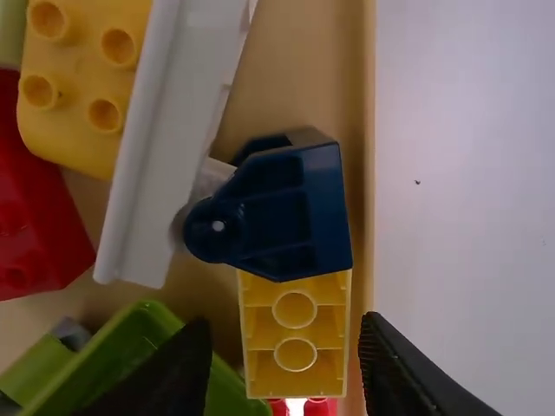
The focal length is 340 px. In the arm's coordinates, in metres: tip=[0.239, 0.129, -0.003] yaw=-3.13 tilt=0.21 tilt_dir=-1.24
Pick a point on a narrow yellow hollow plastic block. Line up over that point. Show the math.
Narrow yellow hollow plastic block: pixel (296, 334)
Spot straight below the gripper: (287, 323)
Offset right in the image ≈ 0.002 m
Offset up in the image ≈ -0.005 m
Image right, in the arm's axes = (cos(yaw), sin(yaw)) = (cos(-3.13), sin(-3.13)) = (-1.000, -0.012)
Image up, in the arm's axes = (-sin(yaw), cos(yaw)) = (0.012, -1.000)
Move = offset right * image right + offset up * image up = 0.002 * (-1.000, -0.012) + (-0.005) * (0.012, -1.000) = (-0.002, 0.005) m
Target = tip + move = (0.239, 0.129) + (-0.002, 0.005) = (0.237, 0.134) m
Distance to move = sqrt((-0.002)^2 + 0.005^2) = 0.005 m
Lined up to begin with (within 0.02 m)? 0.005 < 0.02, so yes
